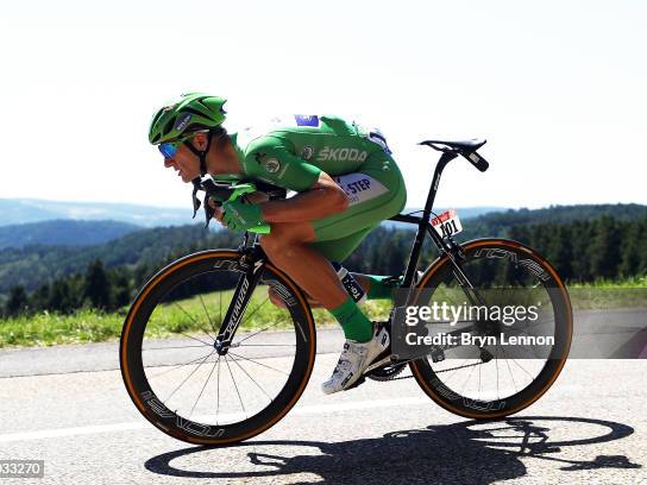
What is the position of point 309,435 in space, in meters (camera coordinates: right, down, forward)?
(-0.08, 1.11, 4.74)

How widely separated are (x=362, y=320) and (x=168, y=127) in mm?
1526

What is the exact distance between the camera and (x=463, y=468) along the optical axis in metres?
4.03

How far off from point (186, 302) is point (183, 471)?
1912mm

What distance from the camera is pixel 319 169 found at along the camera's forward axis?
4.45 metres

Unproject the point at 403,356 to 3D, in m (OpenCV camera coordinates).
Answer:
(0.47, 0.67, 4.87)

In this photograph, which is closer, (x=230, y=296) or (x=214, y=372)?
(x=230, y=296)

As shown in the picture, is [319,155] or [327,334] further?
[327,334]

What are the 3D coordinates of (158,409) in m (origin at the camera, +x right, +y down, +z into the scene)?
(-0.91, 0.92, 4.56)

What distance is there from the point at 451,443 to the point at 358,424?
0.66m

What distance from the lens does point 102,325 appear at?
942 centimetres

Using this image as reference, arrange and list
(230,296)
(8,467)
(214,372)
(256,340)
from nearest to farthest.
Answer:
(8,467), (230,296), (214,372), (256,340)

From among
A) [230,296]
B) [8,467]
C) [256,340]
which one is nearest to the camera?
[8,467]

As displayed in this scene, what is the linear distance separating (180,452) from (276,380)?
44.8 inches

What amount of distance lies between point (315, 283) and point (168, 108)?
49.0 inches

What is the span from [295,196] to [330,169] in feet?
1.51

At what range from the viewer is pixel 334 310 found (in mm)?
4703

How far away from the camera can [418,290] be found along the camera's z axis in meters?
5.00

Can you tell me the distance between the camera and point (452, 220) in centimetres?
508

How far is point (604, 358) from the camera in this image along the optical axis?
23.1ft

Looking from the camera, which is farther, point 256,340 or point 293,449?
point 256,340

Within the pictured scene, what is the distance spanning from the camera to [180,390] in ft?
16.8

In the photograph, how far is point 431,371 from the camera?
505 centimetres
